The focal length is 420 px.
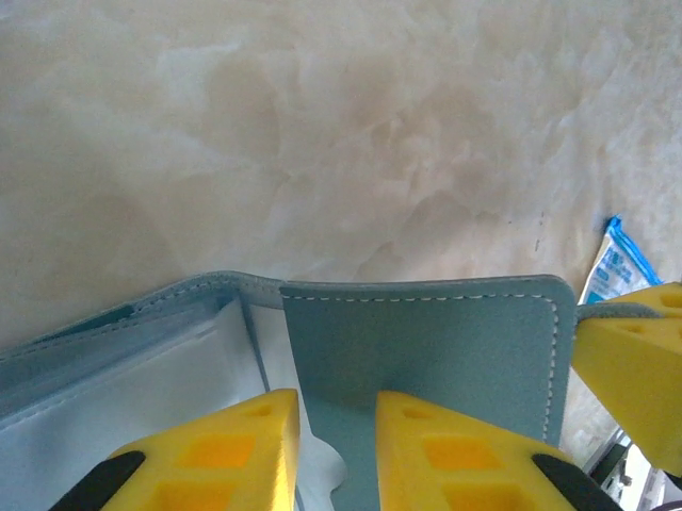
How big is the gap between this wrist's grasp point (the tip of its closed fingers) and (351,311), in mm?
25

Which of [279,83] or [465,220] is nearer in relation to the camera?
[279,83]

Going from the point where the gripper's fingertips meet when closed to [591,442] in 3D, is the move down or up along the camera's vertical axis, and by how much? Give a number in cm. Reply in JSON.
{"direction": "down", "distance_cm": 11.7}

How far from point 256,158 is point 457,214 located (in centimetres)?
9.3

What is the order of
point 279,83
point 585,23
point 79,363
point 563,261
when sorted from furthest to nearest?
point 563,261 → point 585,23 → point 279,83 → point 79,363

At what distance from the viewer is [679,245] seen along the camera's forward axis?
0.407 meters

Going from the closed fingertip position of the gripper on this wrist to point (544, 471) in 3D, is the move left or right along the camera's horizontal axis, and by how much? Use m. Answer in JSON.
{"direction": "right", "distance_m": 0.029}

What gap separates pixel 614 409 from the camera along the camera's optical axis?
0.368ft

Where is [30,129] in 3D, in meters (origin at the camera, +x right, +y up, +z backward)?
(-0.059, 0.025, -0.080)

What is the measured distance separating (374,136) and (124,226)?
80 millimetres

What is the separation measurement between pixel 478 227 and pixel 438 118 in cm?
5.4

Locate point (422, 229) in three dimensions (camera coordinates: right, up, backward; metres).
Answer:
(0.033, 0.011, -0.158)

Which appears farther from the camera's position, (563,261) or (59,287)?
(563,261)

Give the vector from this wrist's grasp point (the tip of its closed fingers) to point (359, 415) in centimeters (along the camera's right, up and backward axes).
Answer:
(0.5, -0.2, -0.2)

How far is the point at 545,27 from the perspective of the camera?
0.615 feet

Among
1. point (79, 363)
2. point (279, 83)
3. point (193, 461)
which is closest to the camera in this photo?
point (193, 461)

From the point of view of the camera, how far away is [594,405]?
0.327 m

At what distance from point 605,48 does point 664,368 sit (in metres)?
0.207

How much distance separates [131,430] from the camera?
101 millimetres

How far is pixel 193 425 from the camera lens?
2.86 inches

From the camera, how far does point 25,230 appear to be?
0.270 ft

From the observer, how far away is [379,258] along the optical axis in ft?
0.482

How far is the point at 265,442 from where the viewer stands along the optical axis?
0.222 feet

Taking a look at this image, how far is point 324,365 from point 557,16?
20.0 centimetres

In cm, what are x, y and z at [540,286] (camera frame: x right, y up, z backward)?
(3.9, -0.5, -7.8)

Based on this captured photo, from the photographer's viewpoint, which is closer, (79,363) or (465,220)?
(79,363)

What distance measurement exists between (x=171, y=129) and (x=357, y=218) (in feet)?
0.207
